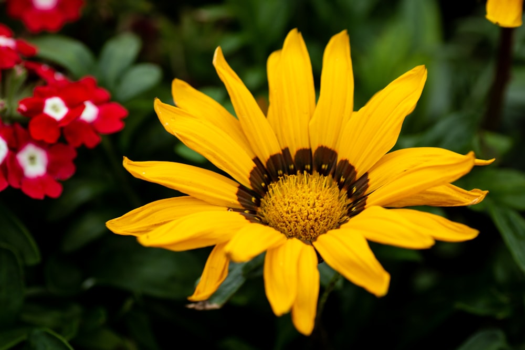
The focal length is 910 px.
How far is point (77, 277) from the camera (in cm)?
22.2
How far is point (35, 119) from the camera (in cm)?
19.5
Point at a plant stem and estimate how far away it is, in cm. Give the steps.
Location: (499, 80)
Edges: (490, 129), (510, 28)
Span in pixels = √((510 − 490)² + (129 − 28)²) = 103 px
Actual span ≈ 2.7 cm
Depth = focal length × actual span ÷ span in pixels = 910 × 2.7 ÷ 103 = 23.9 cm
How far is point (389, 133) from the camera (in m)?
0.182
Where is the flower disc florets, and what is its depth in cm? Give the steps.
Location: (304, 205)
Edges: (260, 207), (350, 203)
Span in pixels = √((350 − 260)² + (207 − 203)²) = 90 px
Actual span ≈ 1.9 cm
Depth = focal length × actual span ÷ span in pixels = 910 × 1.9 ÷ 90 = 19.2 cm
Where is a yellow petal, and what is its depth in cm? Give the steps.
Location: (333, 94)
Edges: (318, 170), (344, 30)
Span in pixels = √((344 − 318)² + (170 − 30)²) = 142 px
Actual span ≈ 3.0 cm
Depth = focal length × actual span ÷ span in pixels = 910 × 3.0 ÷ 142 = 19.2 cm
